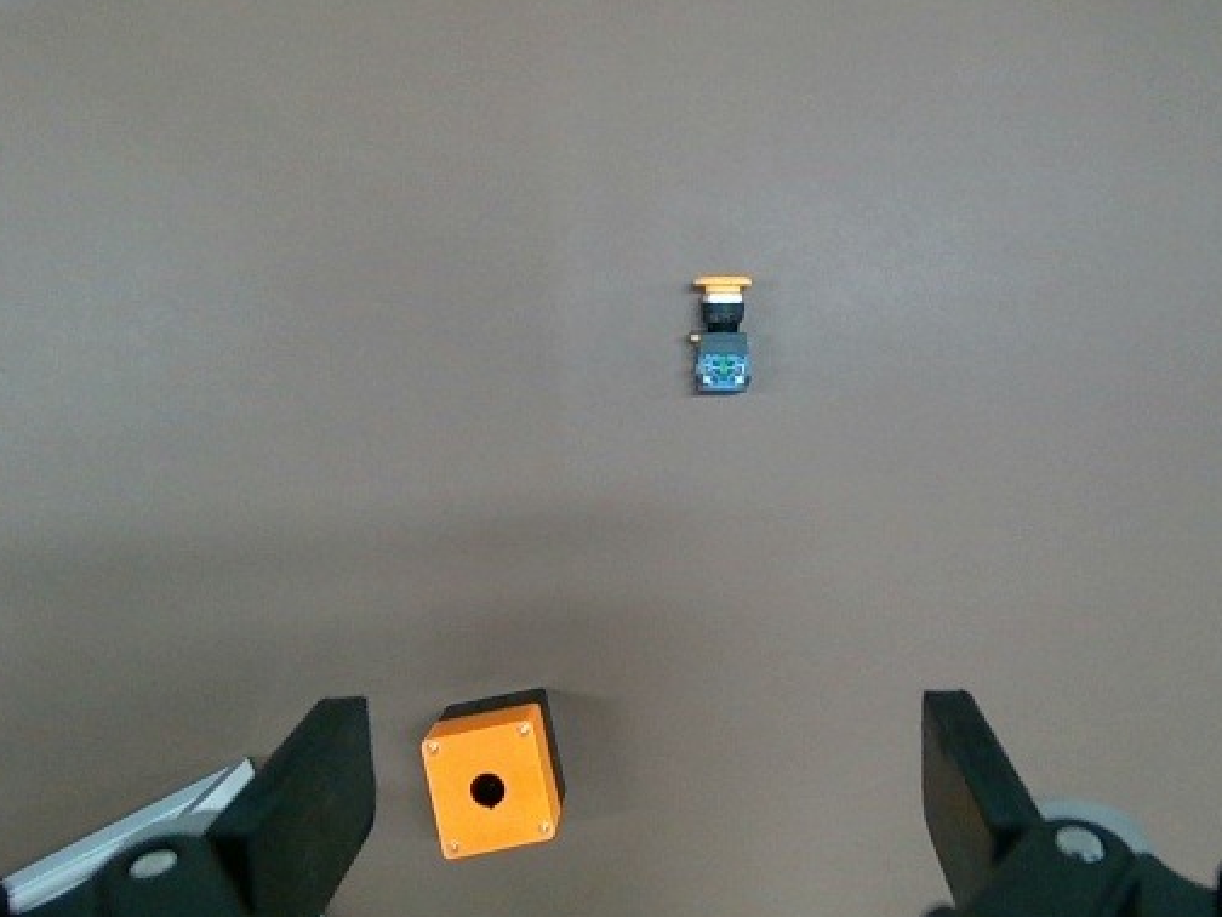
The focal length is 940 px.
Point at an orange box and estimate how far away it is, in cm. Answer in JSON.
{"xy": [490, 753], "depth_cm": 59.2}
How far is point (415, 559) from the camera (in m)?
0.65
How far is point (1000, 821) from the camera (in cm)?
11.3
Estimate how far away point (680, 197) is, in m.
0.65
